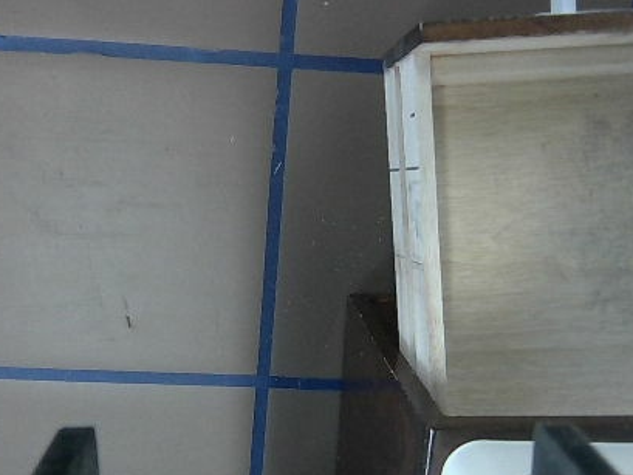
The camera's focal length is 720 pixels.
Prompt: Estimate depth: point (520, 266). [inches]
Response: 16.5 inches

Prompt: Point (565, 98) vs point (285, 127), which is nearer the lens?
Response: Point (565, 98)

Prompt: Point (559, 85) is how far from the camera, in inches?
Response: 16.5 inches

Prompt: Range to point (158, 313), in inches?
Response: 20.6 inches

